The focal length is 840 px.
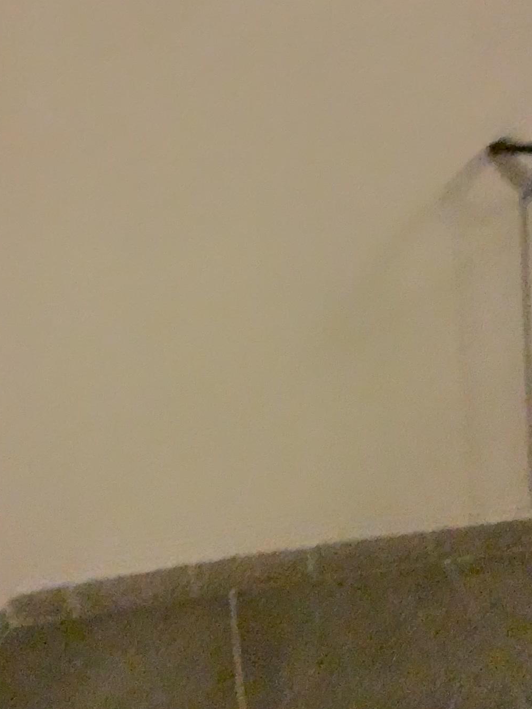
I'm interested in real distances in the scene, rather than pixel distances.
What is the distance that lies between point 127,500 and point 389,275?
0.86 m

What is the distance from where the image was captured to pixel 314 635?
195 centimetres

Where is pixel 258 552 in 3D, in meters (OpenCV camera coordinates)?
(-0.02, 0.51, 2.21)

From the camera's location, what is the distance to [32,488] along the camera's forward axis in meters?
2.09

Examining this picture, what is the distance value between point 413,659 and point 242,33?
1.38 m

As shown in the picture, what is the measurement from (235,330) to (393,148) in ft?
1.82

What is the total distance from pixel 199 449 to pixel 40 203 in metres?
0.71

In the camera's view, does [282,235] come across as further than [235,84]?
Yes

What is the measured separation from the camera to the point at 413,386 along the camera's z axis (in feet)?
6.84

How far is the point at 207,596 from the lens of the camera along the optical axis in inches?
83.8

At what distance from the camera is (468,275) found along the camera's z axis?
1998mm

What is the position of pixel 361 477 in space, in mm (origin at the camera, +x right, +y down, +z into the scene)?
(240, 308, 2160)

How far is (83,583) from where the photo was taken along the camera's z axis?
2.18 metres

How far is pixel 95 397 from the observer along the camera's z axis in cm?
203

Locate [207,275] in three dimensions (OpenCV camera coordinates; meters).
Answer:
(-0.14, -0.18, 1.94)

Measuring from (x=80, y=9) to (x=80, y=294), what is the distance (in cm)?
62

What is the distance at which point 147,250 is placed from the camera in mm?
1912

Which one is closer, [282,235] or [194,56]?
[194,56]

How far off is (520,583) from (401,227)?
0.88 meters

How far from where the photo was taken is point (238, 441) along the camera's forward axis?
2098 millimetres
